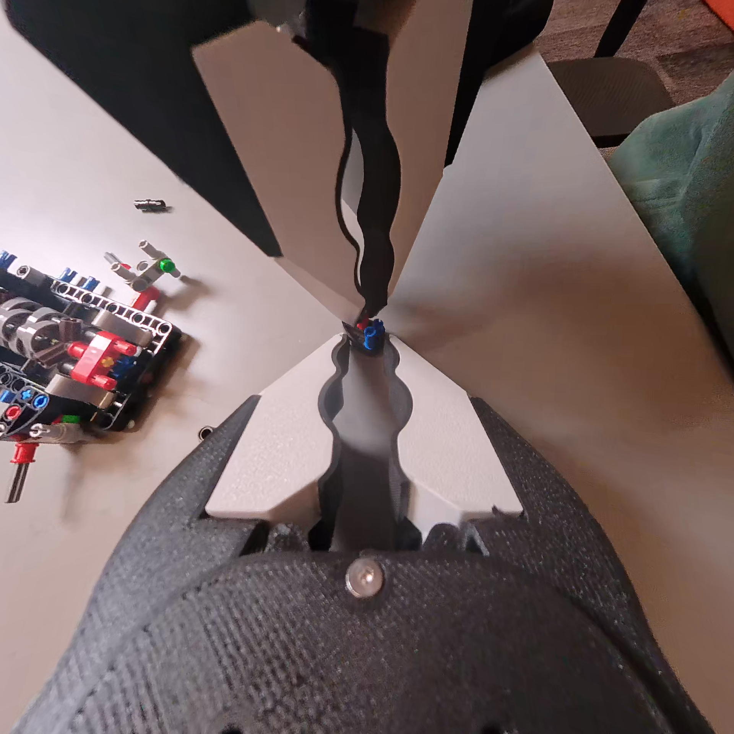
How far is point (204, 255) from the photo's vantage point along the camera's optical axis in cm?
17.5

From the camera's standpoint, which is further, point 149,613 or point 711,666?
point 711,666

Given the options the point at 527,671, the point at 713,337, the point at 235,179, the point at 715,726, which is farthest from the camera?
the point at 713,337

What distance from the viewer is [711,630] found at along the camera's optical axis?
118mm

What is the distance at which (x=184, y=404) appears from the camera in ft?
0.493

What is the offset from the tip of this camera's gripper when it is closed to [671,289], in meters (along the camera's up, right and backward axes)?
(0.026, 0.158, -0.007)

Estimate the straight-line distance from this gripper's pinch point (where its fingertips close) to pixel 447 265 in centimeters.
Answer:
6.2

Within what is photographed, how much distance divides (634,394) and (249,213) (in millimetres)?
177

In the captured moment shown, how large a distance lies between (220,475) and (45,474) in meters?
0.137

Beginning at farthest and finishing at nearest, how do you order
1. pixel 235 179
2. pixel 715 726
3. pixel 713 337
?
pixel 713 337 → pixel 715 726 → pixel 235 179

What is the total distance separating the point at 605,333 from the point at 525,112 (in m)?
0.154

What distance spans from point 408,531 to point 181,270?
0.179m

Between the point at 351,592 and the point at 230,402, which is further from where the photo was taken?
the point at 230,402

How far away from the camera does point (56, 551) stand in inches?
5.23

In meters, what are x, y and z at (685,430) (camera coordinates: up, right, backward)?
(-0.029, 0.145, -0.140)

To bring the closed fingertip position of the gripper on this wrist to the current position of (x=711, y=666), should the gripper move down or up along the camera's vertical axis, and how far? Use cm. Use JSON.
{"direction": "down", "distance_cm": 12.6}

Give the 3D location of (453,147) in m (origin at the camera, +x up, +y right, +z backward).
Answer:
(0.066, 0.026, -0.092)

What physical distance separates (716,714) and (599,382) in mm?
124

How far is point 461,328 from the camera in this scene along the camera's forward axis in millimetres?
158

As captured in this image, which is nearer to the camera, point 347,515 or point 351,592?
point 351,592

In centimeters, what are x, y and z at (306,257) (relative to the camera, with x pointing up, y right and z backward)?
(3.1, -1.7, -8.6)

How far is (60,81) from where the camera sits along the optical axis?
219mm

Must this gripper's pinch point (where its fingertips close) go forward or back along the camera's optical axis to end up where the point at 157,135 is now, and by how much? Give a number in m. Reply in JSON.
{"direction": "back", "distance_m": 0.102}

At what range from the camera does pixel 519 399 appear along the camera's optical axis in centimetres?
14.7

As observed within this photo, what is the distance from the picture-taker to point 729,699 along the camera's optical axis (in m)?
0.112

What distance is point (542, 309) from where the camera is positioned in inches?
6.28

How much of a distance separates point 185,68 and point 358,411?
123 millimetres
